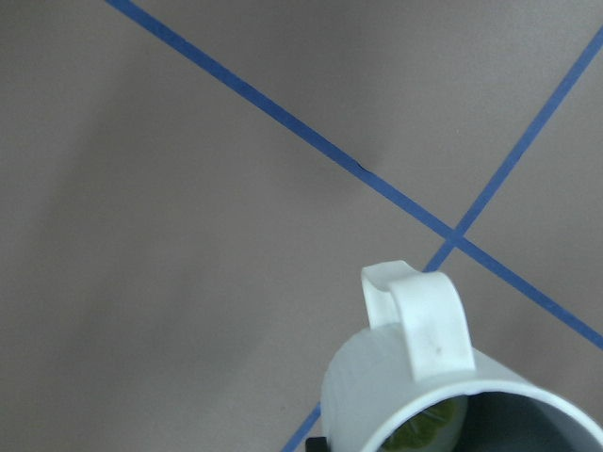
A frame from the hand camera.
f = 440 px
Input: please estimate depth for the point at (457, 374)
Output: It's 134 mm away.
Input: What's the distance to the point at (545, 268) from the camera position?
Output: Somewhere near 367 mm.
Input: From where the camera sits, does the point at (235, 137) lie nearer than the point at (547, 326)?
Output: yes
